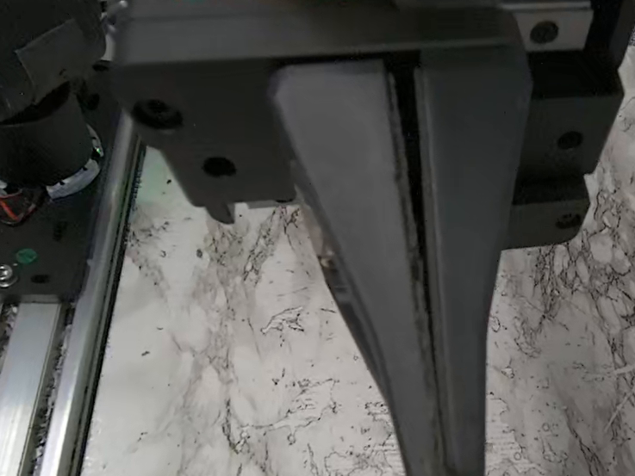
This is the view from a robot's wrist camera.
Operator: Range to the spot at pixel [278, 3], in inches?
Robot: Looks like 4.5 in.
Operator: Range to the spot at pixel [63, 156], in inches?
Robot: Looks like 17.3 in.
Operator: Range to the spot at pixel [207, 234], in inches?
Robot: Looks like 18.0 in.
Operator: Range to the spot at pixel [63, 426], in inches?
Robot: Looks like 14.8 in.
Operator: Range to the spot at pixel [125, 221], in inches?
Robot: Looks like 18.2 in.
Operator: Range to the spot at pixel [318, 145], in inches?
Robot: Looks like 4.1 in.
